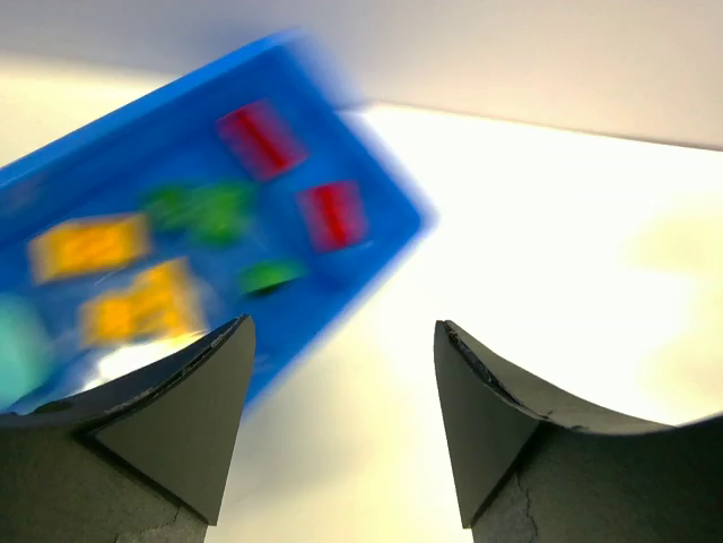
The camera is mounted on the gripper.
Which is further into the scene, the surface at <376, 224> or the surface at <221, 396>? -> Of the surface at <376, 224> and the surface at <221, 396>, the one sitting further away is the surface at <376, 224>.
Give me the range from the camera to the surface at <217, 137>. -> From the viewpoint of this photo, the surface at <217, 137> is 38.2 cm away.
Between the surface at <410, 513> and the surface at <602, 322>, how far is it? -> The surface at <602, 322> and the surface at <410, 513> sit about 33.1 cm from each other.
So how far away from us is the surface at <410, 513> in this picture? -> Measured from the camera, the surface at <410, 513> is 38.7 cm away.
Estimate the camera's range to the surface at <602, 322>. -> Looking through the camera, the surface at <602, 322> is about 53.8 cm away.
